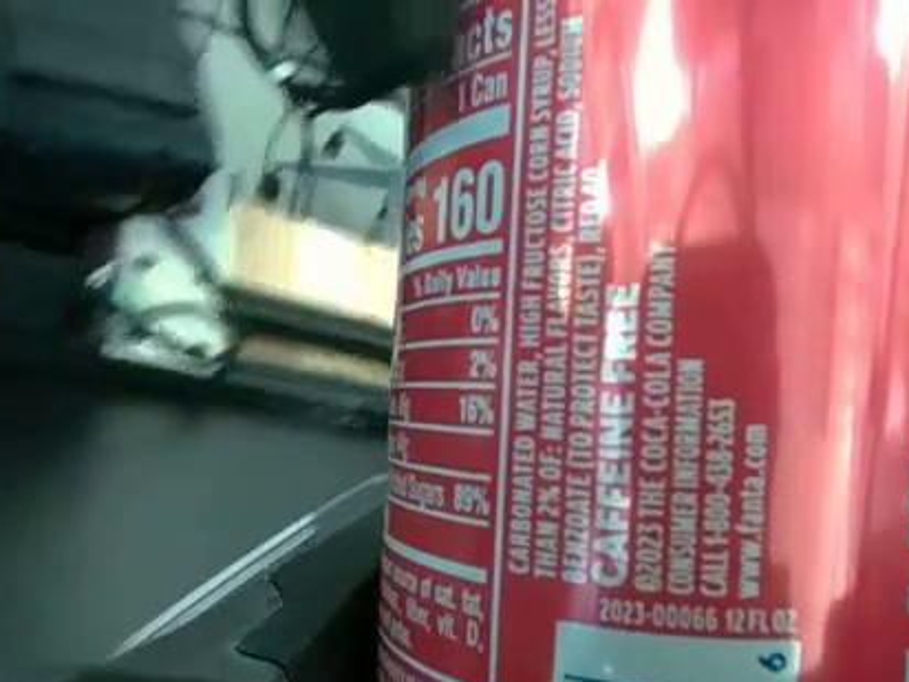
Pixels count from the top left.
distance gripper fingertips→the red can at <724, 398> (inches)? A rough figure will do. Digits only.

2

